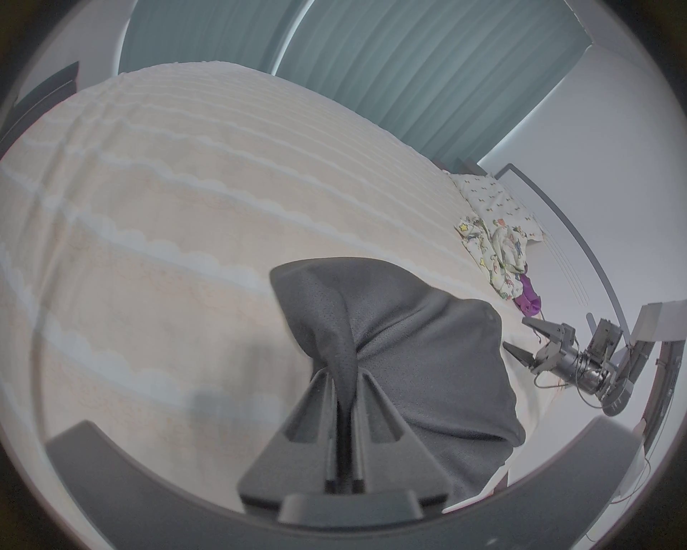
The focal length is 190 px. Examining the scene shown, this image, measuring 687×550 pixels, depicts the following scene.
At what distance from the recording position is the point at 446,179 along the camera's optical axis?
39.36 inches

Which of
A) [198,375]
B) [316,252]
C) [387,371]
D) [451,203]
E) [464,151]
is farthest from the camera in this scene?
[464,151]

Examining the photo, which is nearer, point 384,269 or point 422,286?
point 384,269

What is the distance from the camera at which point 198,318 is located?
0.087 m

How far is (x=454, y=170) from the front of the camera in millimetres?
1444

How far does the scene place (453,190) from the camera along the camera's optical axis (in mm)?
881

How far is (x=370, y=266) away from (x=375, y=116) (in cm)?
150.8

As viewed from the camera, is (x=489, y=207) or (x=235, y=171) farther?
(x=489, y=207)

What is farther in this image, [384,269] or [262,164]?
[262,164]

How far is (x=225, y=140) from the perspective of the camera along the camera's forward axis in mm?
174

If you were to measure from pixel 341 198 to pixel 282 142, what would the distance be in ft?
0.445

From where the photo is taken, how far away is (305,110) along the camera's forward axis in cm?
39.6

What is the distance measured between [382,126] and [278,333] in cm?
160.6

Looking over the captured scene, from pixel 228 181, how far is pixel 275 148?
11.2 cm

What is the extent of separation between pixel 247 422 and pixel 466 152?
2.067 metres

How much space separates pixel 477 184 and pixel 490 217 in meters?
0.385

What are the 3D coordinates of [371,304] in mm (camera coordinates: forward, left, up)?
(143, -23, -22)

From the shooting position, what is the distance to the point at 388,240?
22.7cm

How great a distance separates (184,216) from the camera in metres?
0.109

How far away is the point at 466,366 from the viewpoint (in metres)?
0.174

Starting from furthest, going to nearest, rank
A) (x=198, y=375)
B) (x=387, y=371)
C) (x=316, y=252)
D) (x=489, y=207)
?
(x=489, y=207)
(x=316, y=252)
(x=387, y=371)
(x=198, y=375)

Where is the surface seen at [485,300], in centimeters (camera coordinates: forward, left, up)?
(31.4, -28.5, -5.0)

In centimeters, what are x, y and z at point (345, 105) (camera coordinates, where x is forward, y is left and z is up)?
(103.8, -1.8, 120.9)
